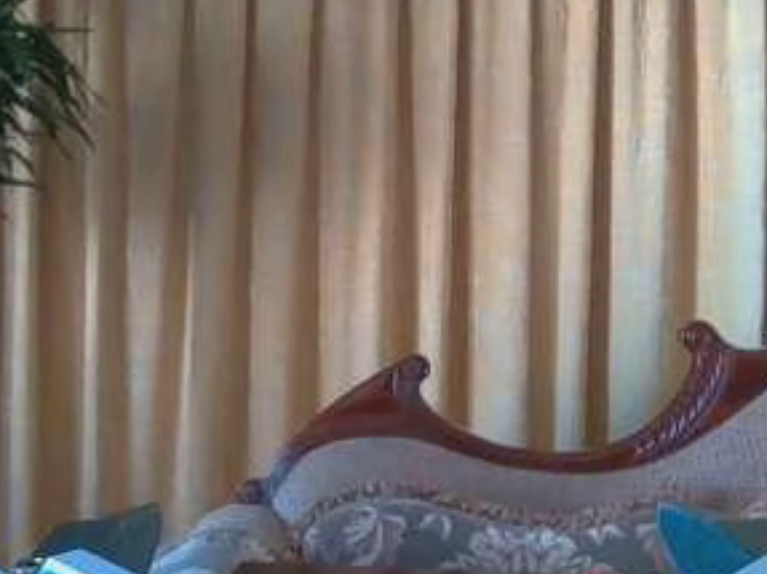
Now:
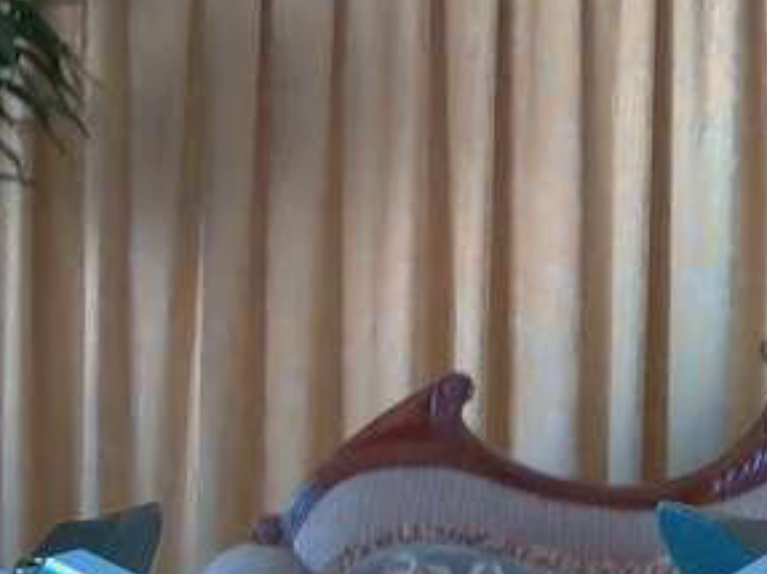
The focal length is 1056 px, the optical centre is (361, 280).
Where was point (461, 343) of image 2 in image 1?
[423, 329]
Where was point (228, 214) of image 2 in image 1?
[216, 215]
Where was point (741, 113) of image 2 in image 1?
[673, 126]
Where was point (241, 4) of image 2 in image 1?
[228, 25]
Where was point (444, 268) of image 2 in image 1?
[410, 263]
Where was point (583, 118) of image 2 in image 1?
[533, 130]
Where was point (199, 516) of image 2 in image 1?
[189, 482]
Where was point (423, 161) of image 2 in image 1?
[391, 168]
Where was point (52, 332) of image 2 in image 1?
[56, 320]
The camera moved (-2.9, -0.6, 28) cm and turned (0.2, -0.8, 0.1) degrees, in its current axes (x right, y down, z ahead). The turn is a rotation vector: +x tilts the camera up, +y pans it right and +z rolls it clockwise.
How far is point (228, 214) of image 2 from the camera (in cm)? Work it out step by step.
Same point in image 1: (216, 215)
Lens distortion: small
Corrected for the turn = (216, 215) rotated by (-0.2, 0.8, -0.1) degrees = (231, 219)
Shift in y = 219 - 214 = 5 px, too small to triangulate
Depth by eye: about 241.9 cm
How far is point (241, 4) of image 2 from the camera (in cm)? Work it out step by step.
Same point in image 1: (228, 25)
Lens distortion: small
Corrected for the turn = (228, 25) rotated by (-0.2, 0.8, -0.1) degrees = (243, 30)
Shift in y = 30 - 4 = 26 px
Pixels from centre = 30 - 280 = -250 px
Depth = (focal length * move down - pixels from centre * move ahead) / shift = (1056 * (-0.6) - (-250) * 28) / 26 = (-633.6 - (-7000)) / 26 = 6366.4 / 26 = 244.9 cm
